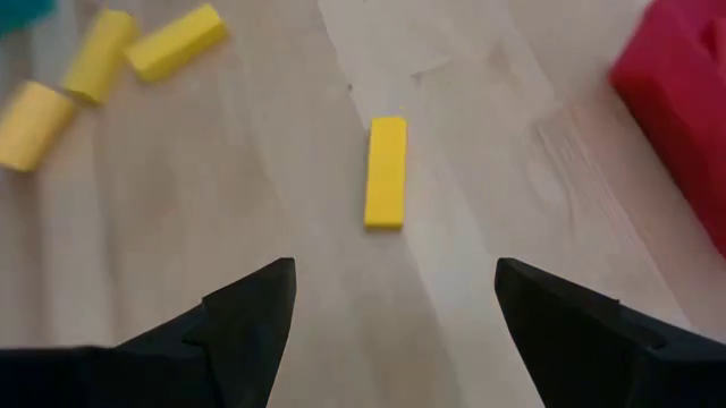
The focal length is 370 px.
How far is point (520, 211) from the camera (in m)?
0.244
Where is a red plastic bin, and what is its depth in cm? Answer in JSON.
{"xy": [666, 79], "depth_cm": 22.4}
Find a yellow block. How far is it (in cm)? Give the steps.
Position in the image: (172, 45)
Opposite edges: (134, 68), (221, 20)
Apparent size = sqrt((221 - 134)^2 + (68 - 20)^2) = 99 px
Real size ≈ 7.5 cm
Distance = focal length * real size / apparent size = 370 * 7.5 / 99 = 28.0 cm
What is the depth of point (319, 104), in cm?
27.6
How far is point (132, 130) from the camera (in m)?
0.278
